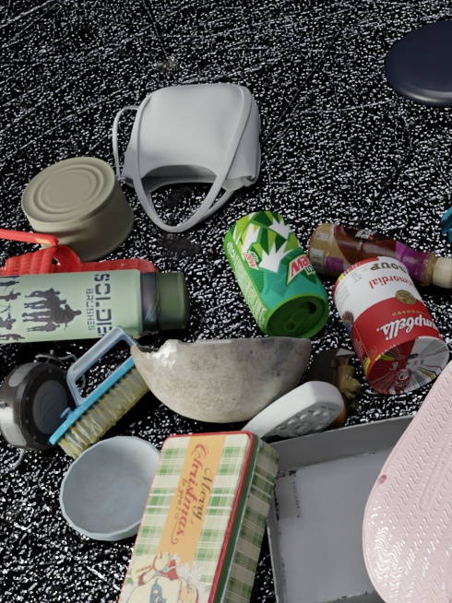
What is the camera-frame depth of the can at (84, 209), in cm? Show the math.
Opposite edges: (54, 163), (101, 258)
Actual size across the line of sight ~ 13.7 cm
Apparent size = sqrt((101 - 54)**2 + (258 - 163)**2) = 106 px
Focal length ~ 850 px
Depth = focal length * actual size / apparent size = 850 * 13.7 / 106 = 109.9 cm
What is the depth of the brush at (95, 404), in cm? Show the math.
Opposite edges: (49, 442), (133, 360)
Actual size across the line of sight ~ 12.4 cm
Apparent size = sqrt((133 - 49)**2 + (442 - 360)**2) = 117 px
Depth = focal length * actual size / apparent size = 850 * 12.4 / 117 = 90.1 cm
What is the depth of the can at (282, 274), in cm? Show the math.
Opposite edges: (244, 215), (308, 338)
Actual size across the line of sight ~ 15.5 cm
Apparent size = sqrt((308 - 244)**2 + (338 - 215)**2) = 139 px
Depth = focal length * actual size / apparent size = 850 * 15.5 / 139 = 94.8 cm
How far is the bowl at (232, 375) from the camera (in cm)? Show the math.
Opposite edges: (130, 354), (311, 350)
Actual size across the line of sight ~ 17.9 cm
Apparent size = sqrt((311 - 130)**2 + (354 - 350)**2) = 181 px
Depth = focal length * actual size / apparent size = 850 * 17.9 / 181 = 84.1 cm
